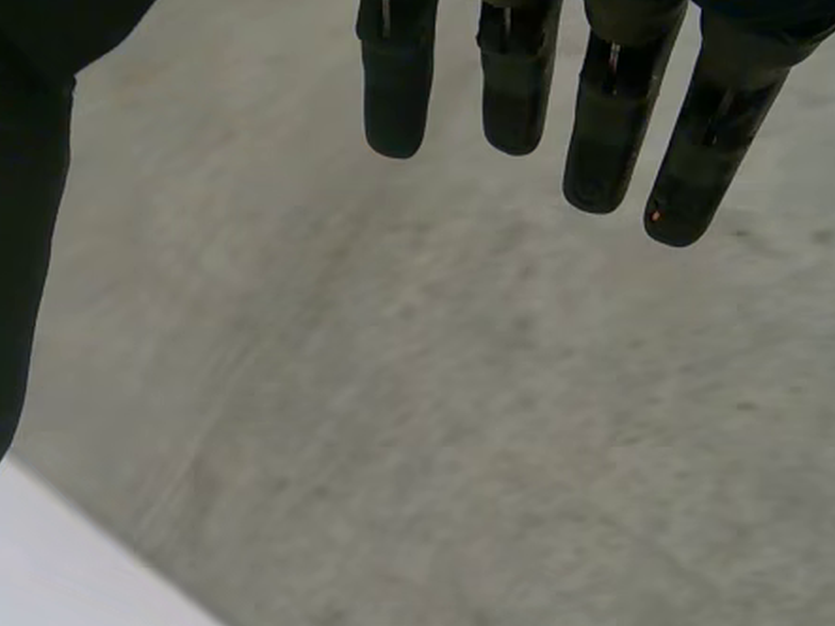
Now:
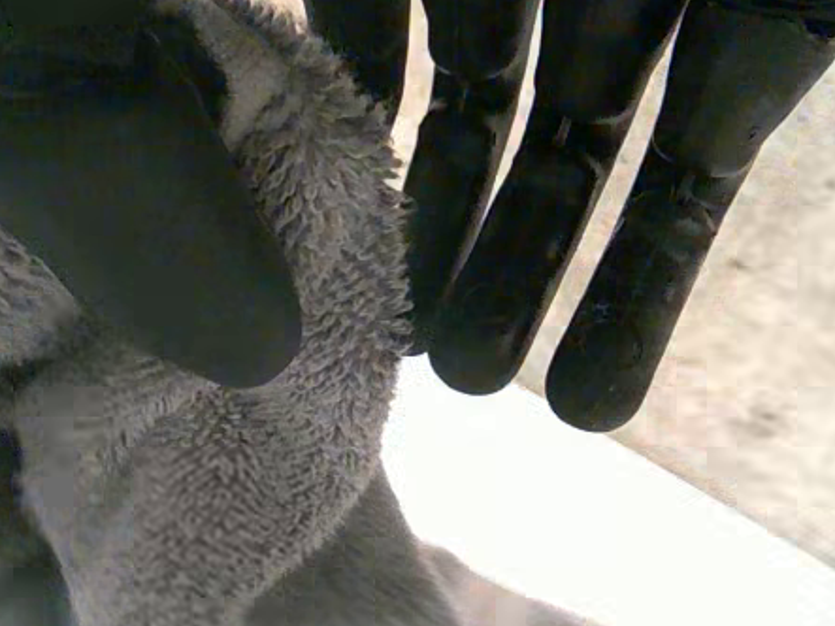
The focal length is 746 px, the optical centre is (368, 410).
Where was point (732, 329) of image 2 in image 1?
[315, 542]
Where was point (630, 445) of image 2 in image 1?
out of view
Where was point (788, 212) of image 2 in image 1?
[359, 459]
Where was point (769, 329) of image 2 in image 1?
[341, 546]
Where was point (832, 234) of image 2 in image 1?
[386, 481]
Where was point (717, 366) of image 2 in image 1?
[302, 571]
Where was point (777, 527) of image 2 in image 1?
out of view
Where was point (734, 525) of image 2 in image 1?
out of view
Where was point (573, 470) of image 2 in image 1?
out of view
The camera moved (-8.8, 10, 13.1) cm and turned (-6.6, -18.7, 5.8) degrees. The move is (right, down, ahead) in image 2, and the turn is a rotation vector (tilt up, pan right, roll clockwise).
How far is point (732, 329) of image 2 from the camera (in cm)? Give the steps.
Same point in image 1: (315, 542)
Lens distortion: small
Without the rotation = (315, 542) rotated by (6.6, 18.7, -5.8) degrees = (571, 449)
Shift in x = 571 - 732 = -161 px
Pixels from centre = 571 - 368 = 203 px
Depth = (focal length * move right - pixels from centre * move ahead) / shift = (746 * (-8.8) - 203 * 13.1) / (-161) = (-6564.8 - 2659.3) / (-161) = -9224.1 / (-161) = 57.3 cm
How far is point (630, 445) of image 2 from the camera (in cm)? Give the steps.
Same point in image 1: out of view, so can't triangulate
Estimated depth ≈ 61.5 cm
